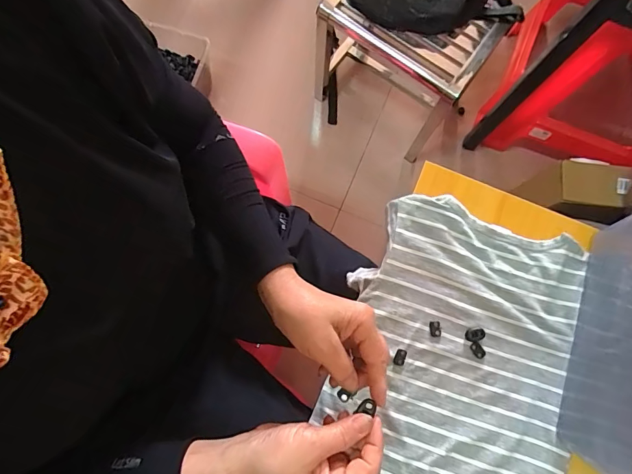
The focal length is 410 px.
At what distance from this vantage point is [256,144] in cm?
50.7

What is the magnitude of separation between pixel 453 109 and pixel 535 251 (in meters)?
0.702

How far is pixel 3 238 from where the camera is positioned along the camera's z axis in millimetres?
189

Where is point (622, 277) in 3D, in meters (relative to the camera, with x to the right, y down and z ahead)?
(0.354, 0.046, 0.470)

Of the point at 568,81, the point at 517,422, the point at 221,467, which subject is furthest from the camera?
the point at 568,81

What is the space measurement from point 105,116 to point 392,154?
90.0 centimetres

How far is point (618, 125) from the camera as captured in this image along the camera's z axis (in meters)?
1.082

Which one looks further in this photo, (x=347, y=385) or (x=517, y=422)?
(x=517, y=422)

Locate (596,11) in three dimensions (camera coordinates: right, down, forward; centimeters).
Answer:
(40.5, -32.6, 58.6)

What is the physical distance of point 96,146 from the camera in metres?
0.242

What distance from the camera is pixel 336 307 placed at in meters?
0.353

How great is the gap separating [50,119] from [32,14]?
1.95 inches

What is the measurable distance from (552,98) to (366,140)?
0.438m

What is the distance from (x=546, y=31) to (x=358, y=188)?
0.724 meters

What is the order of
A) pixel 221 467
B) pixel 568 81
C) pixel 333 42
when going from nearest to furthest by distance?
pixel 221 467 → pixel 568 81 → pixel 333 42

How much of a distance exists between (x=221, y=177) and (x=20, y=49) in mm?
204

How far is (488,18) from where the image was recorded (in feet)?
2.561

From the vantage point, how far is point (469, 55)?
765 mm

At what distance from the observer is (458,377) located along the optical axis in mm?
457

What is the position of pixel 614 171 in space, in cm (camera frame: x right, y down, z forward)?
(56.5, -12.4, 76.9)

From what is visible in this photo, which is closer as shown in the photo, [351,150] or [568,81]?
[568,81]

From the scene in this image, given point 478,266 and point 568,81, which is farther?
point 568,81

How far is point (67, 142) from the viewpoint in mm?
226
